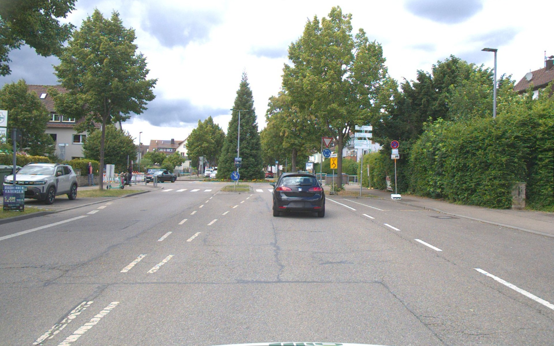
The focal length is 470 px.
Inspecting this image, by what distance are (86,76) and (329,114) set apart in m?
14.4

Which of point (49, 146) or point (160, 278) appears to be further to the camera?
point (49, 146)

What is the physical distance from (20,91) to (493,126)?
5585cm

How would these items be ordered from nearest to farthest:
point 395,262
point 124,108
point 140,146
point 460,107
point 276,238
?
point 395,262, point 276,238, point 460,107, point 124,108, point 140,146

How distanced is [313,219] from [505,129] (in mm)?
8560

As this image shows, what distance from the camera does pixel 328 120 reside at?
30.5 m

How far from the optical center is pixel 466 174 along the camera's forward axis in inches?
781

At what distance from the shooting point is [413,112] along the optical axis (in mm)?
27945

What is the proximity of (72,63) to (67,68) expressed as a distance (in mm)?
543

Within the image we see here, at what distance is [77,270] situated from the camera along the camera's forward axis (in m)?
7.11

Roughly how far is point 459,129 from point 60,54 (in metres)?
16.0

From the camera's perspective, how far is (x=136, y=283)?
247 inches

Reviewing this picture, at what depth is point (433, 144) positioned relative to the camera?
74.5 feet

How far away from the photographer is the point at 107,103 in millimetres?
28112

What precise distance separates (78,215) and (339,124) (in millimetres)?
15718

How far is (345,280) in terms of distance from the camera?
6.65 metres

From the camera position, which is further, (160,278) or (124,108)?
(124,108)

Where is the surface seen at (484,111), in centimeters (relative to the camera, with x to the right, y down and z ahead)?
(973, -270, 2231)

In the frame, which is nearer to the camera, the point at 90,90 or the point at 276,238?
the point at 276,238

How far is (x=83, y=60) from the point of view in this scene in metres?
25.8

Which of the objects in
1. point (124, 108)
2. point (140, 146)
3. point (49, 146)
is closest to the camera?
point (124, 108)

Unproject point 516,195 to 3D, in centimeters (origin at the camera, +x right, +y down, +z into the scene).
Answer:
(884, 92, 1755)

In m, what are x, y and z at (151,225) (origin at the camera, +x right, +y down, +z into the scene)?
(-3.60, 1.45, 12.94)
